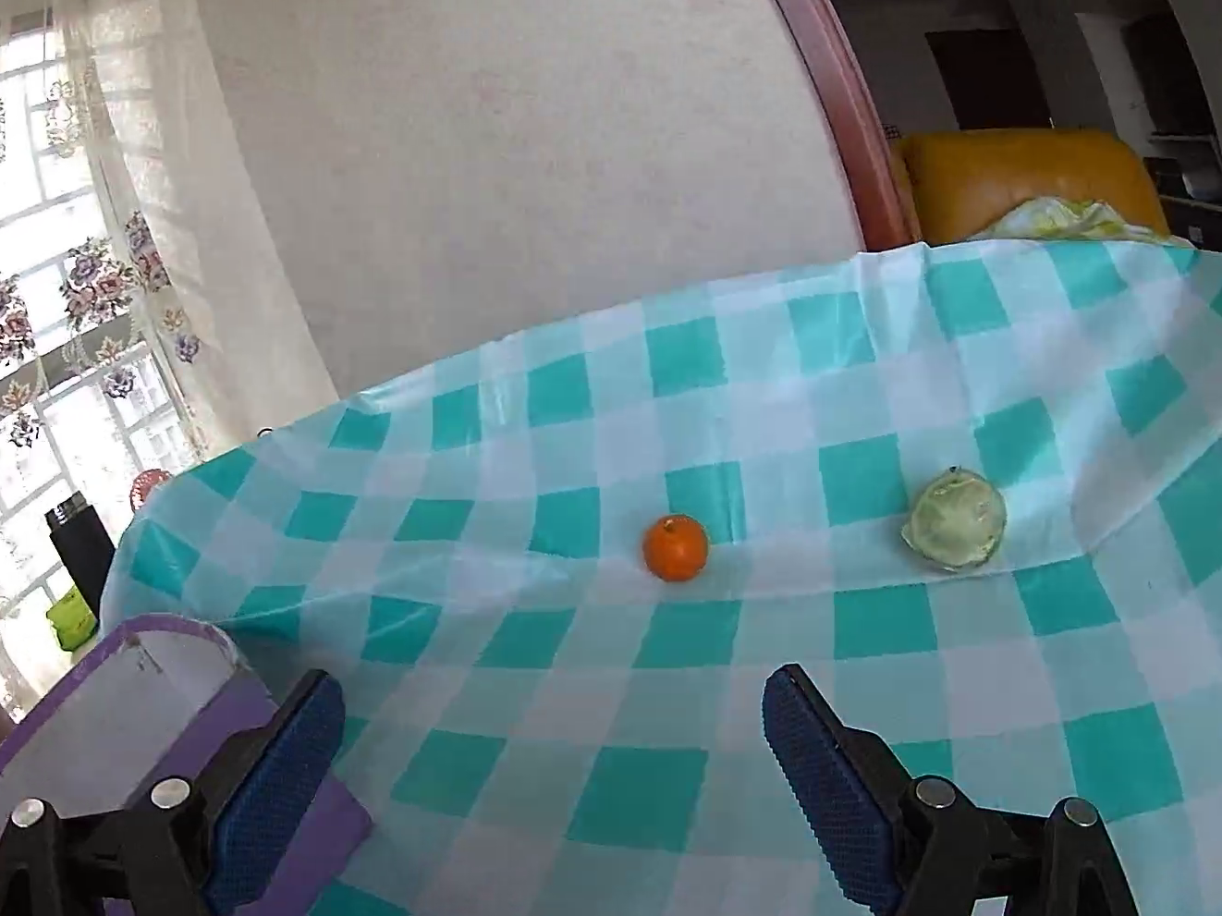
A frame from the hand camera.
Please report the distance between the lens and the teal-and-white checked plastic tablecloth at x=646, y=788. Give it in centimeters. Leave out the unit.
24.2
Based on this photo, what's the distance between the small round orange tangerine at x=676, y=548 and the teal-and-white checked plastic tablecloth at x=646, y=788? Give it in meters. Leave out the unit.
0.165
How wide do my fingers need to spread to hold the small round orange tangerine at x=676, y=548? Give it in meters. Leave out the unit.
0.045
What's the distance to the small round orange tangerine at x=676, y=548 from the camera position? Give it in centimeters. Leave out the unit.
36.3
